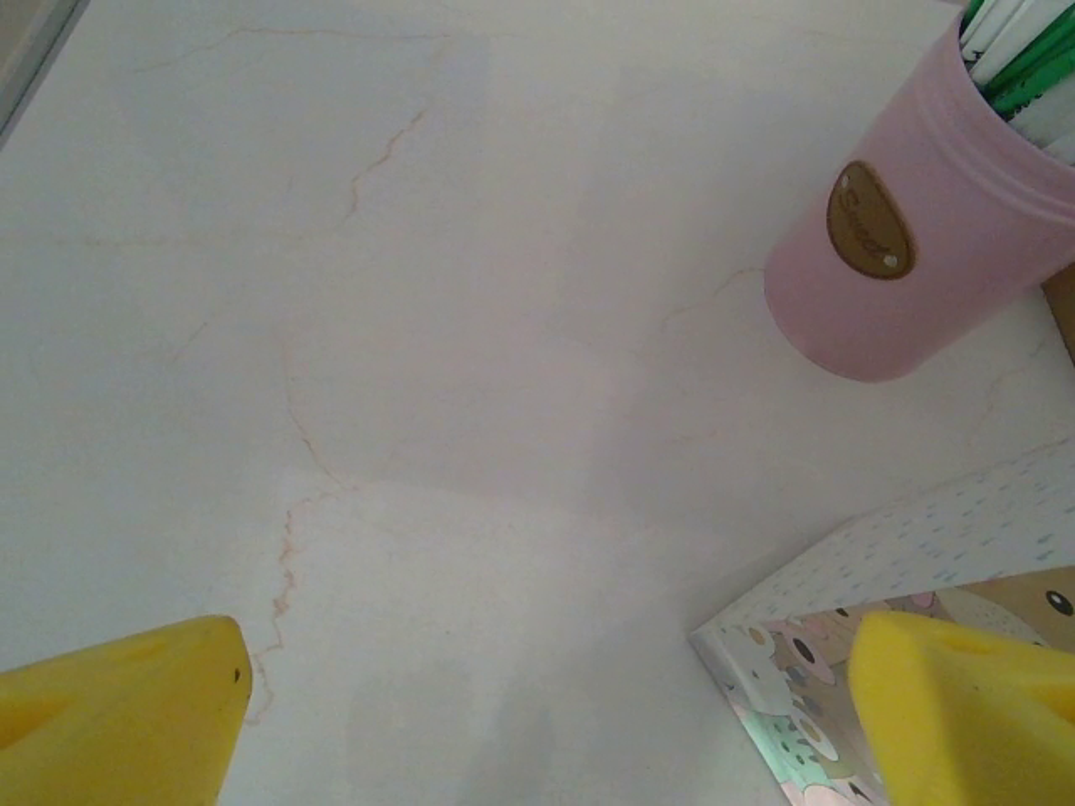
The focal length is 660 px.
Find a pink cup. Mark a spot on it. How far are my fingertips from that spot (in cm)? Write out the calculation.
Where the fingertips would meet: pixel (549, 647), depth ≈ 9.4 cm
Pink cup: pixel (946, 217), depth ≈ 25.6 cm
Forward = object depth - fingertip depth = 25.6 - 9.4 = 16.2 cm
Right of the fingertips ≈ 15.8 cm
Down from the fingertips ≈ -10.7 cm
Straight-line distance = √(forward² + right² + down²) = √(16.2² + 15.8² + (-10.7)²) = 25.0 cm
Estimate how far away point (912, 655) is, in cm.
7.9
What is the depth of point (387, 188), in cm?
36.5
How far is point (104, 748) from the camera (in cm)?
6.6
